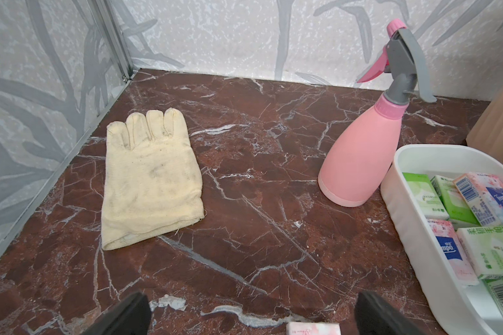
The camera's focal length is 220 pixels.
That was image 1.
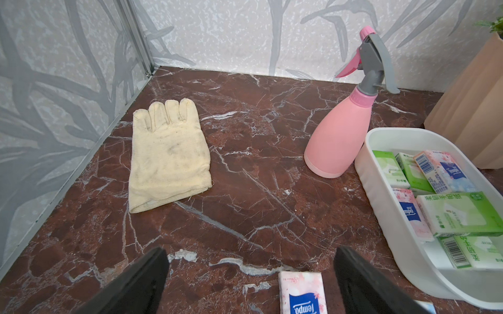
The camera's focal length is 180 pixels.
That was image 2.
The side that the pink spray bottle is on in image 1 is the right.
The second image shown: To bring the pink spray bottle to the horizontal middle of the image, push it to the left.
